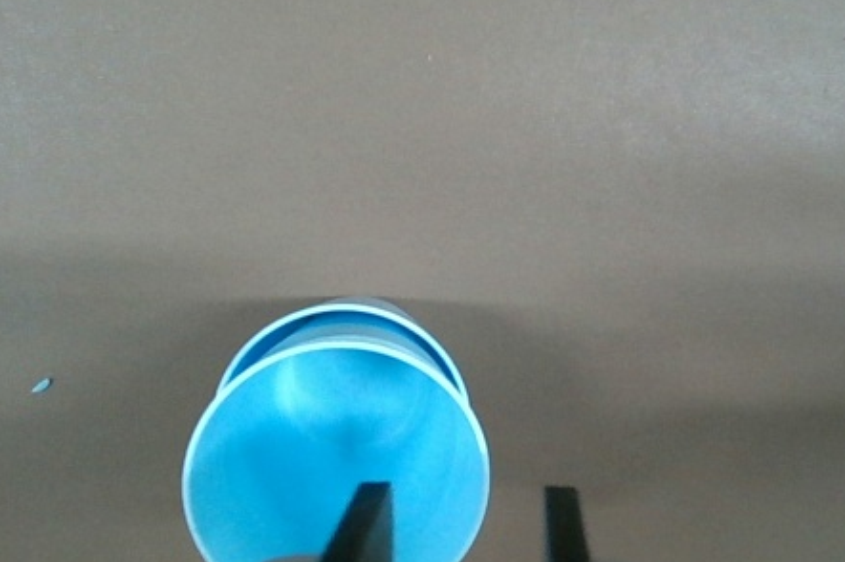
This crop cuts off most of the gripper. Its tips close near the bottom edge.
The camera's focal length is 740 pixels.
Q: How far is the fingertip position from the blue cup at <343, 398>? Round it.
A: The separation between the fingertips and the blue cup at <343, 398> measures 0.14 m.
